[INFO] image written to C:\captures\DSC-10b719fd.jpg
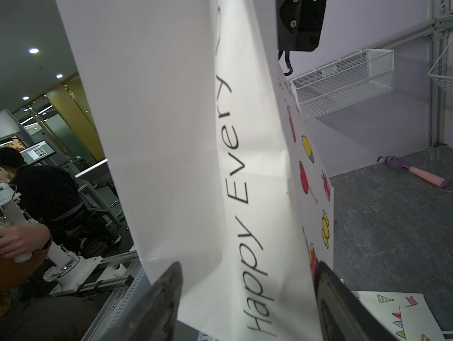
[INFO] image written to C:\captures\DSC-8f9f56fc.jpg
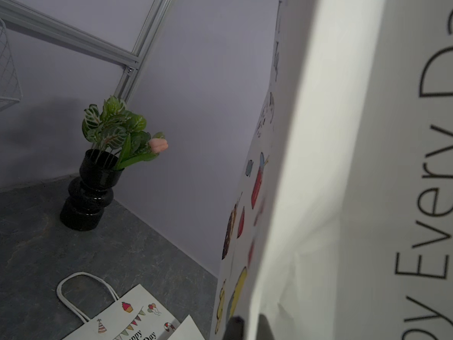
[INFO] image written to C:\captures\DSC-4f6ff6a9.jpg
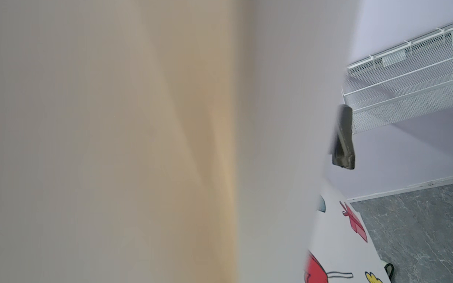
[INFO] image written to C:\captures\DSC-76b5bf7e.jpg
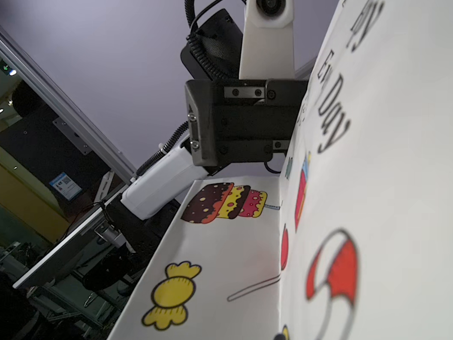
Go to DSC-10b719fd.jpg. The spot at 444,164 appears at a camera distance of fifty-four centimetres.
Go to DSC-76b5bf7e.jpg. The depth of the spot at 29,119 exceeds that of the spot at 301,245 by eighty centimetres.
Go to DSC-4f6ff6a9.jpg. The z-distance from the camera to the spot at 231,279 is nine centimetres.
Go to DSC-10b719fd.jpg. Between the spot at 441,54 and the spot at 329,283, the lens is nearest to the spot at 329,283.
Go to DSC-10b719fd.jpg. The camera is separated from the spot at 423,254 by forty centimetres.
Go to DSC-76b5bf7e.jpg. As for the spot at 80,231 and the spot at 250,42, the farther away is the spot at 80,231.
